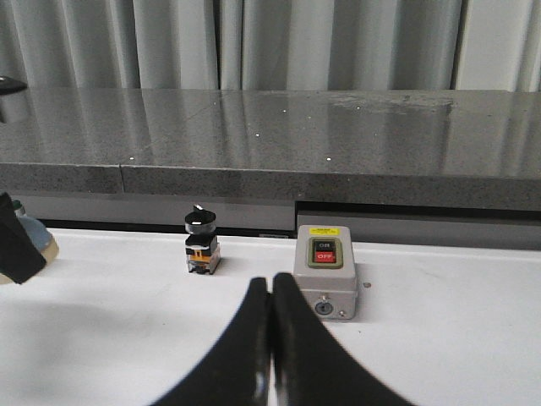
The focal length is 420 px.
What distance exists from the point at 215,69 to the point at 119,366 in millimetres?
896

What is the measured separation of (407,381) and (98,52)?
114.7cm

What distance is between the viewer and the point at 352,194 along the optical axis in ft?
1.64

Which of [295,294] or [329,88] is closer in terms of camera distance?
[295,294]

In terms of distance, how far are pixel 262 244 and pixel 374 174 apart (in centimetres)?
16.4

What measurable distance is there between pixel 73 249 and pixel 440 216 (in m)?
0.46

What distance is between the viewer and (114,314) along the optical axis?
0.41 m

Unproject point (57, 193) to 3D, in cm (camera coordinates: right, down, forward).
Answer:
(-28.8, 0.0, 57.4)

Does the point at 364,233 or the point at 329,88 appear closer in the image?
the point at 364,233

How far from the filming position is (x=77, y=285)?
0.46 meters

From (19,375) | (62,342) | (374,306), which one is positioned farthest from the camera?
(374,306)

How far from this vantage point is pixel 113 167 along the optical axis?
0.53 metres

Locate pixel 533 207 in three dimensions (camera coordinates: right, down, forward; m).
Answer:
(0.300, 0.016, 0.474)

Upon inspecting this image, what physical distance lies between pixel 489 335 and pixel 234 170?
31.5 centimetres

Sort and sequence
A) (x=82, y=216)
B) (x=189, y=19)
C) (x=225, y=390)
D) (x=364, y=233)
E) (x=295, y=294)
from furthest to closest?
(x=189, y=19) → (x=82, y=216) → (x=364, y=233) → (x=295, y=294) → (x=225, y=390)

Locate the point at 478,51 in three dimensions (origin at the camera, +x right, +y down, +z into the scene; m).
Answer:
(0.501, -0.337, 0.998)

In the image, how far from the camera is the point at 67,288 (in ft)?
1.48

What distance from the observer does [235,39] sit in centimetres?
105.8

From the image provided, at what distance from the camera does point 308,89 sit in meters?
1.12

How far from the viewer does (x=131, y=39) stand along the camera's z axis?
3.674 ft

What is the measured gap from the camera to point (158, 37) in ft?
3.63

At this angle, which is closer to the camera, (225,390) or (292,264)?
(225,390)

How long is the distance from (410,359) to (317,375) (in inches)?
12.74
